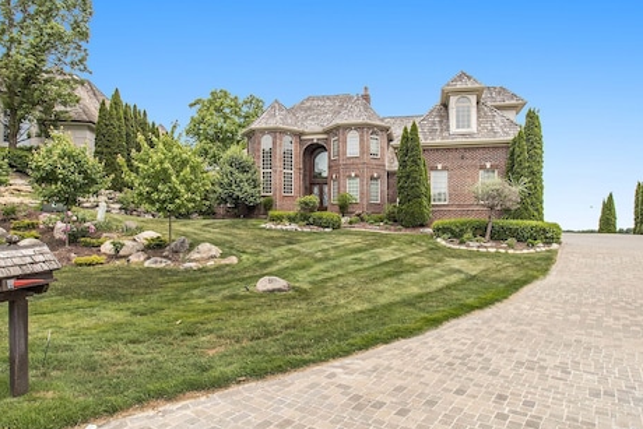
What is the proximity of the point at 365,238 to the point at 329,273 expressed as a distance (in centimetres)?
727

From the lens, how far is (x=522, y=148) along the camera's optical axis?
902 inches

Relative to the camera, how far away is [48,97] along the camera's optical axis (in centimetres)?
2840

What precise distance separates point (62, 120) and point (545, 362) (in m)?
33.6

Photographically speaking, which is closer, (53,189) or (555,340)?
(555,340)

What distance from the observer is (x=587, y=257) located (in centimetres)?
1699

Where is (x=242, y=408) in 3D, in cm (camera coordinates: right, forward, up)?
(-90, 473, -224)

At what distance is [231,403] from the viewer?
4.89 meters

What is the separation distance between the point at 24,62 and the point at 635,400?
31978mm

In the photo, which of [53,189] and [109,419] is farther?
[53,189]

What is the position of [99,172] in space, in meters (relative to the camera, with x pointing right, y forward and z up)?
(-8.86, 17.58, 1.63)

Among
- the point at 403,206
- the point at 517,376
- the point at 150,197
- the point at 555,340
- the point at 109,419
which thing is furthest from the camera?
the point at 403,206

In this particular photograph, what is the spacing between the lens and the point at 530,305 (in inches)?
395

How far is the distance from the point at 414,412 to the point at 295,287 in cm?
720

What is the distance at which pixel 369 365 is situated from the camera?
20.0 ft

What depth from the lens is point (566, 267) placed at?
15.0m

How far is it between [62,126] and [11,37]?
18.7 ft

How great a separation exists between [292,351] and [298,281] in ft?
18.8

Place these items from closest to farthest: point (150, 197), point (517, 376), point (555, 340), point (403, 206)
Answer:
point (517, 376) → point (555, 340) → point (150, 197) → point (403, 206)

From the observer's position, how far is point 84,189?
17.1 metres

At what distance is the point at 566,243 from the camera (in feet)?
72.1

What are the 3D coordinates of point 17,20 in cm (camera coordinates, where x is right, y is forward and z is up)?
(-1868, 2798, 1187)

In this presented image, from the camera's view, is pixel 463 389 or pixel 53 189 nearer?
pixel 463 389
